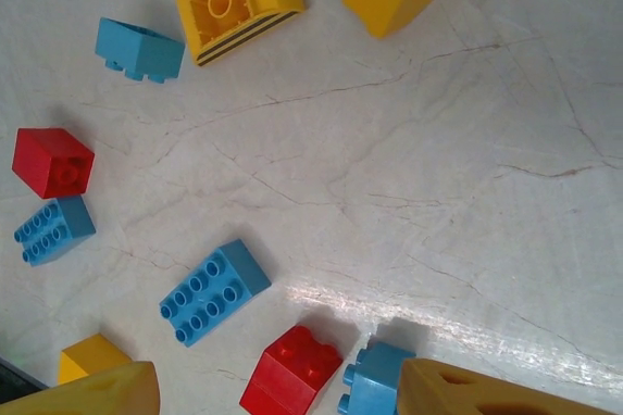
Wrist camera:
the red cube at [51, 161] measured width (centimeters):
5
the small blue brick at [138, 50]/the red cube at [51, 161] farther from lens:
red cube
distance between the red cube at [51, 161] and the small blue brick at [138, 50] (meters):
0.10
